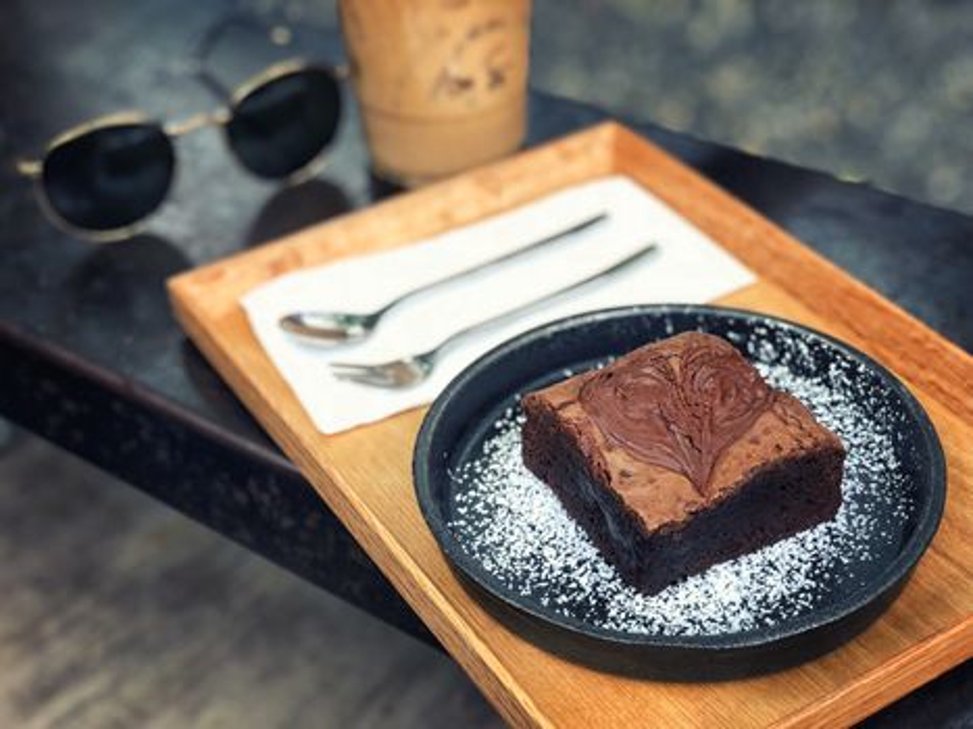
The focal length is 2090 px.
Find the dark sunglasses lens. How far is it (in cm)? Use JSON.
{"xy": [109, 176], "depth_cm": 81.0}
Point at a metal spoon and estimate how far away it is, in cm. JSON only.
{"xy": [367, 321], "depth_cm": 73.1}
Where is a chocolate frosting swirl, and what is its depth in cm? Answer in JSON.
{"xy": [678, 403], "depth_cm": 62.4}
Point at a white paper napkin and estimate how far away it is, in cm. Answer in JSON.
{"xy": [484, 290], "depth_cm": 74.2}
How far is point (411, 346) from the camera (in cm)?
71.8
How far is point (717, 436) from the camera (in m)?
0.61
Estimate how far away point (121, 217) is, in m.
0.82
